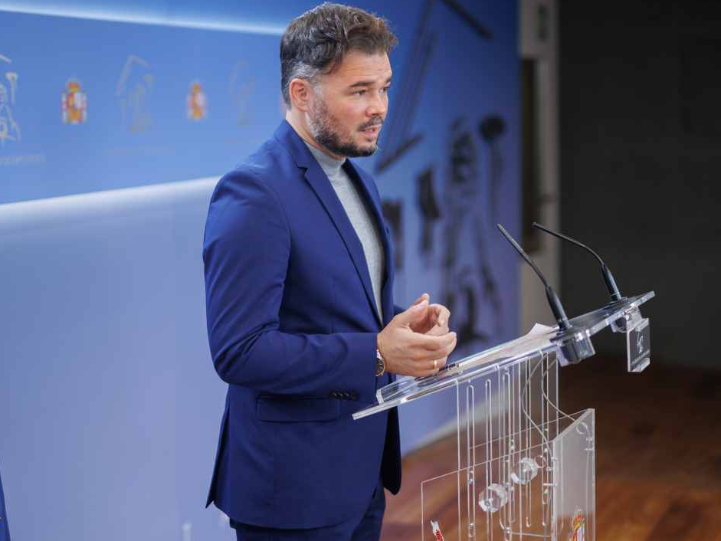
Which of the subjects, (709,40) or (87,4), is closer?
(87,4)

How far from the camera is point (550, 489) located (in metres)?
1.80

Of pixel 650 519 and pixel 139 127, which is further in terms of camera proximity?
pixel 650 519

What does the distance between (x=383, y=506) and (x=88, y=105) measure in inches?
56.2

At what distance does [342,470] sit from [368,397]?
0.14 m

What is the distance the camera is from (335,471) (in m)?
1.87

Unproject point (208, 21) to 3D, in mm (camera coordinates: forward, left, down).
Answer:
(3333, 486, -800)

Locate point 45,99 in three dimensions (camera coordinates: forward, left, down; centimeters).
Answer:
(270, 82, -45)

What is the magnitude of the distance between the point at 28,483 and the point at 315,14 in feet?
5.02

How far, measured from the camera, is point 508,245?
19.3 ft

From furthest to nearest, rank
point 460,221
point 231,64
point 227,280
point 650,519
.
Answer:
point 460,221
point 650,519
point 231,64
point 227,280

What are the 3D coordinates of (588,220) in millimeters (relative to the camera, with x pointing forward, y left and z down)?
(7184, -1555, -342)

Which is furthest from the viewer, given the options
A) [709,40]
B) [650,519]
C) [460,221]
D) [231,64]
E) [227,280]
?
[709,40]

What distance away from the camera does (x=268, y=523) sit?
1.85m

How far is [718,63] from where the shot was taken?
659 cm

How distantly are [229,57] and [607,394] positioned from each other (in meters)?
3.62

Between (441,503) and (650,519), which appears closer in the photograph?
(441,503)

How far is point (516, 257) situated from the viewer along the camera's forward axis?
609 centimetres

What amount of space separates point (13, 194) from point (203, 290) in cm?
88

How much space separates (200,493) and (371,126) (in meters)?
1.90

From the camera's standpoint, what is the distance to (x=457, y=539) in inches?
74.3

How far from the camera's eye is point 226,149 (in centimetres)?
348

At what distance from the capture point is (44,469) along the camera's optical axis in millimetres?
2749
